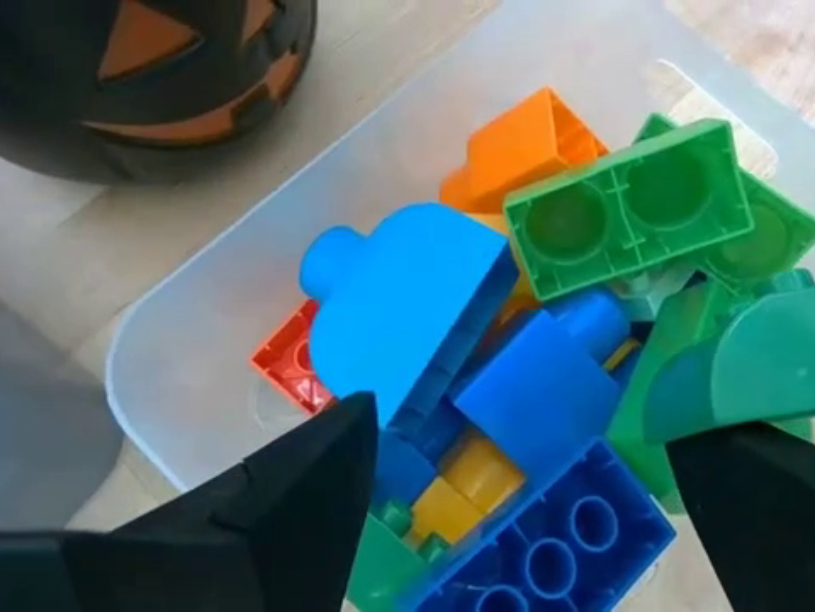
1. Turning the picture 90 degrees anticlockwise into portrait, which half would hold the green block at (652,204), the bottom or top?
top
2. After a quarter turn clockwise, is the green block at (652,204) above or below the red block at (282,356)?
below
